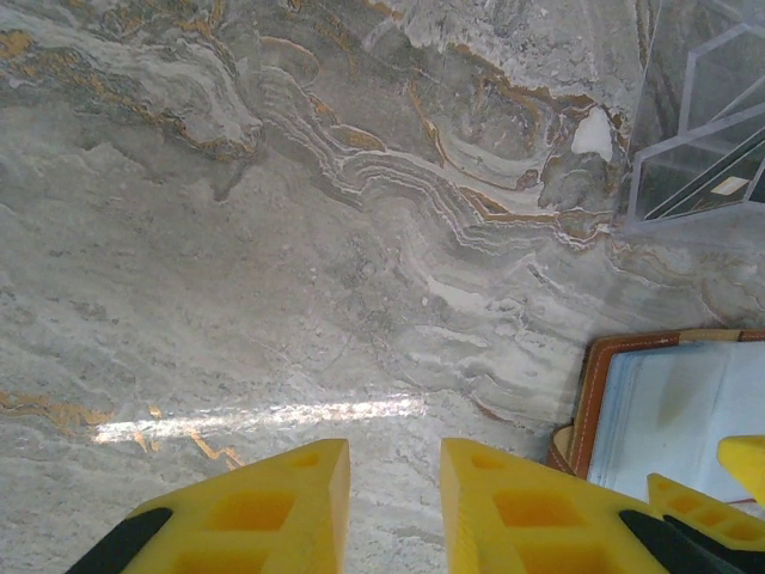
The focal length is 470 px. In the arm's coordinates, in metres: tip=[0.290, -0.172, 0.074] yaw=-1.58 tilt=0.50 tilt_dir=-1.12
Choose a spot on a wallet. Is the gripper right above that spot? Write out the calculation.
Wallet: pixel (669, 407)
Where the gripper would land: (308, 359)
Offset right in the image ≈ 0.167 m
Offset up in the image ≈ -0.049 m
Image right, in the arm's axes = (cos(yaw), sin(yaw)) = (cos(-1.58), sin(-1.58)) = (-0.009, -1.000)
Image up, in the arm's axes = (-sin(yaw), cos(yaw)) = (1.000, -0.009)
Move = offset right × image right + offset up × image up = 0.167 × (-0.009, -1.000) + (-0.049) × (1.000, -0.009) = (-0.051, -0.167) m
Goal = tip + move = (0.290, -0.172) + (-0.051, -0.167) = (0.239, -0.339) m
Length of the move = √((-0.051)² + (-0.167)²) = 0.175 m
Lined up (within 0.02 m)? 0.175 ≥ 0.02, so no
